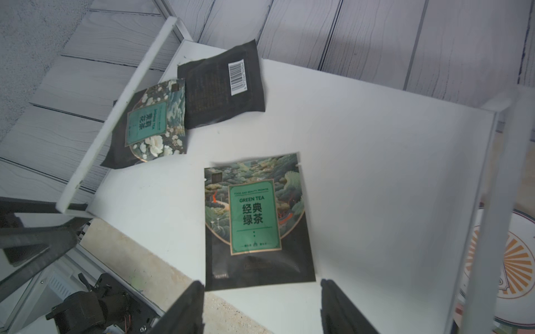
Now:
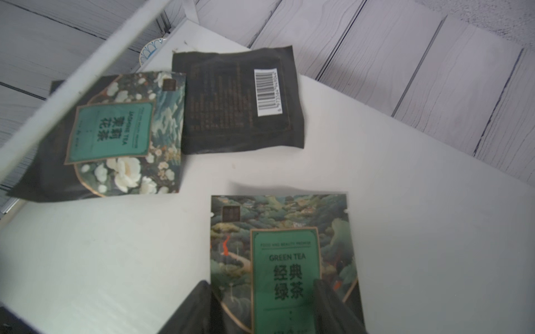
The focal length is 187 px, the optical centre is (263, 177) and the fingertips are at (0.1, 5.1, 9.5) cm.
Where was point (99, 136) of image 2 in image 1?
[140, 127]
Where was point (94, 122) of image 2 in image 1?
[137, 120]
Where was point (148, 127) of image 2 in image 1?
[165, 116]
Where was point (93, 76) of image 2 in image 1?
[132, 91]
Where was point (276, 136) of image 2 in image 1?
[244, 106]
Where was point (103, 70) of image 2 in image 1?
[136, 86]
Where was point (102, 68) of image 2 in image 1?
[136, 85]
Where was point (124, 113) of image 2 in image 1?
[151, 111]
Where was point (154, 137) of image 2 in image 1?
[169, 122]
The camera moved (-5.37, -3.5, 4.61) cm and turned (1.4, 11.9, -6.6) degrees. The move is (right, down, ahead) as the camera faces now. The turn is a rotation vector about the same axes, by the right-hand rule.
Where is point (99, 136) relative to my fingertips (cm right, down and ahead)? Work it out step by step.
In image 1: (140, 127)
Lens distortion: small
With the camera's turn undone = (140, 127) rotated by (-1.4, -11.9, 6.6) degrees = (84, 105)
Disparity in y = 105 − 136 = -31 px
Pixels from centre = 105 − 177 = -72 px
Depth = (focal length × move down − pixels from centre × move ahead) / disparity = (187 × (-3.5) − (-72) × 4.61) / (-31) = (-654.5 − (-331.92)) / (-31) = -322.58 / (-31) = 10.4 cm
Right of the camera = (x − centre x) × depth / focal length = (99 − 263) × 10.4 / 187 = -9.1 cm
Down from the camera = (y − centre y) × depth / focal length = (136 − 177) × 10.4 / 187 = -2.3 cm
From the fingertips = (right, down, depth) − fingertips = (-9.1, -2.3, 10.4) − (0.1, 5.1, 9.5) = (-9.2, -7.4, 0.9) cm
Between the fingers? no
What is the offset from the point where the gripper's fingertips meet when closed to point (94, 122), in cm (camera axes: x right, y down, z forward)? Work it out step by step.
In image 1: (137, 120)
Lens distortion: small, but non-square pixels can throw off triangulation
Estimated depth ≈ 11.3 cm
Right of the camera ≈ -10.2 cm
Down from the camera ≈ -3.1 cm
From the fingertips = (right, down, depth) − fingertips = (-10.2, -3.1, 11.3) − (0.1, 5.1, 9.5) = (-10.3, -8.2, 1.8) cm
Between the fingers? no
